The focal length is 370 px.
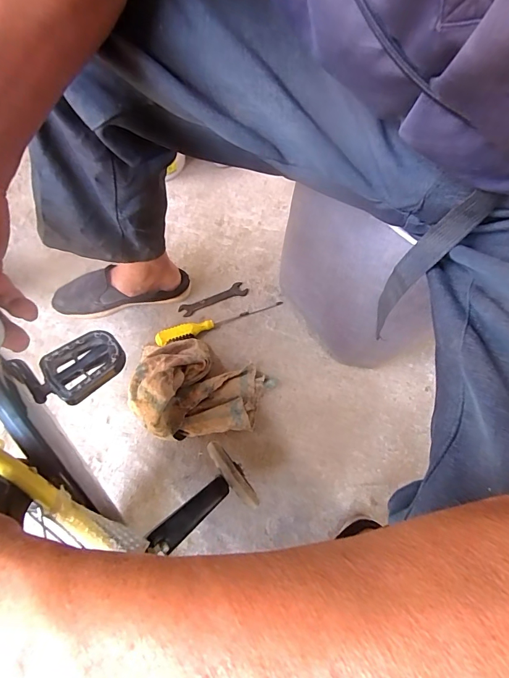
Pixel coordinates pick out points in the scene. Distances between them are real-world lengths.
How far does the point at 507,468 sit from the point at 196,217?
80.0 cm

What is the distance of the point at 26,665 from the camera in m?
0.09

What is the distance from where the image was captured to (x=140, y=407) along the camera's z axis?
57.0cm

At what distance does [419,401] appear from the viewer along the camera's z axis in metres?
0.65

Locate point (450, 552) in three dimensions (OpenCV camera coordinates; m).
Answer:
(0.048, 0.053, 0.090)

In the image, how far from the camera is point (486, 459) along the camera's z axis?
17.6 cm

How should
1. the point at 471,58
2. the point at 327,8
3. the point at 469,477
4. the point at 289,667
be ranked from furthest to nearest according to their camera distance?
1. the point at 327,8
2. the point at 469,477
3. the point at 471,58
4. the point at 289,667

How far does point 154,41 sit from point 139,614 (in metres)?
0.38

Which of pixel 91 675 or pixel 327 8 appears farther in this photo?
pixel 327 8

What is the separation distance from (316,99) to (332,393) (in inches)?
17.95

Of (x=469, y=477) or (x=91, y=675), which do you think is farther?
(x=469, y=477)

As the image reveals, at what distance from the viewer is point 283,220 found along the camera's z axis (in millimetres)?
839

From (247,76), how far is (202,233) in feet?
1.71

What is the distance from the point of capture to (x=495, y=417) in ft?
0.57

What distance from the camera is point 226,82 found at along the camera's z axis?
0.32 meters

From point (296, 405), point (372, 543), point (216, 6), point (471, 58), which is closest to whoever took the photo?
point (372, 543)

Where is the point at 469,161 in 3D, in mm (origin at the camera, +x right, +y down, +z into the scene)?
(136, -112, 231)

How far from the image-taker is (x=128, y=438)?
0.60 m

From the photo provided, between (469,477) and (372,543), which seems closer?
(372,543)

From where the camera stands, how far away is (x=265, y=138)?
352 mm

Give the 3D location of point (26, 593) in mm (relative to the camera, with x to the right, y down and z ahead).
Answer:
(-61, 68, 98)

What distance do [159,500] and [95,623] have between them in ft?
1.67
